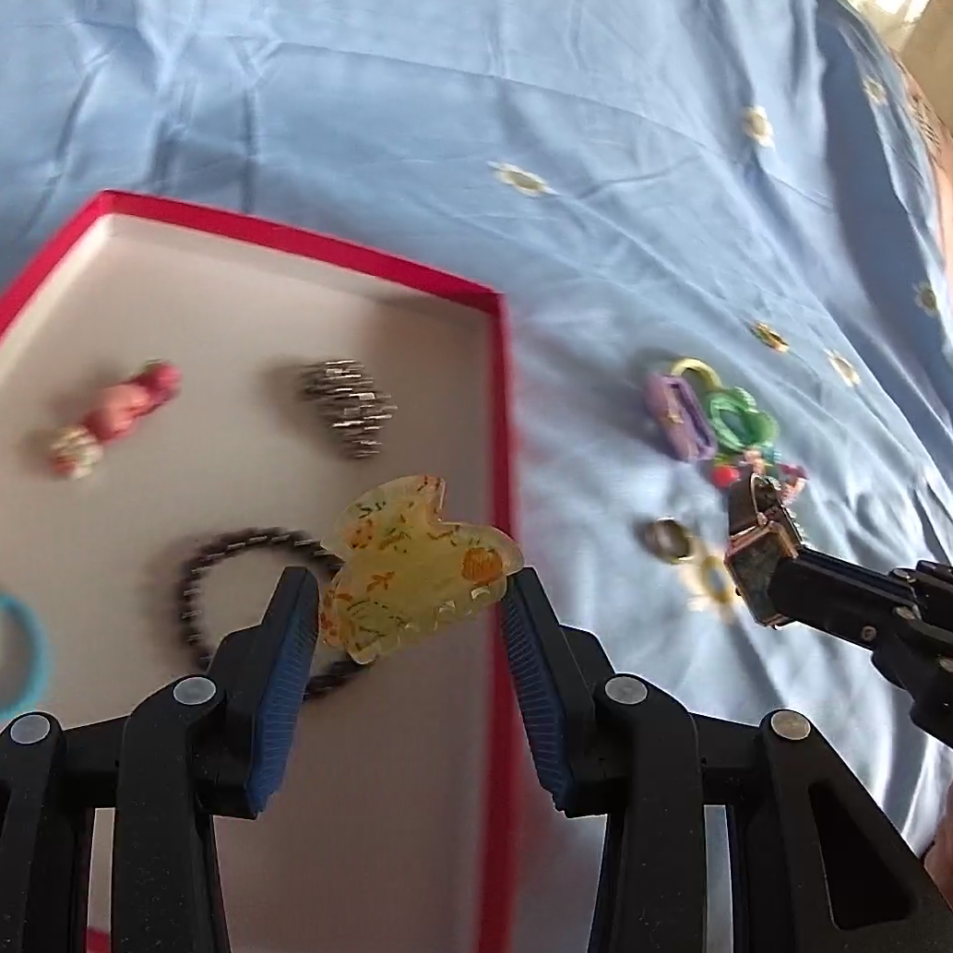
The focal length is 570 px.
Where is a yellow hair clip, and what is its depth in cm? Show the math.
Position in the image: (416, 572)
Edges: (321, 600), (479, 525)
Span in pixels = sqrt((479 - 321)^2 + (600 - 525)^2) = 175 px
Real span: about 3.6 cm
Depth = focal length * real span / span in pixels = 570 * 3.6 / 175 = 11.7 cm
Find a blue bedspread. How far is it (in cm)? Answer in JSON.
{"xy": [626, 93], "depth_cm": 43.2}
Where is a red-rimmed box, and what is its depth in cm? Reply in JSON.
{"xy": [370, 884], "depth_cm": 12.9}
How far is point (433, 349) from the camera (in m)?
0.270
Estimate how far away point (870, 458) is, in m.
0.313
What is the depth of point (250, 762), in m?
0.068
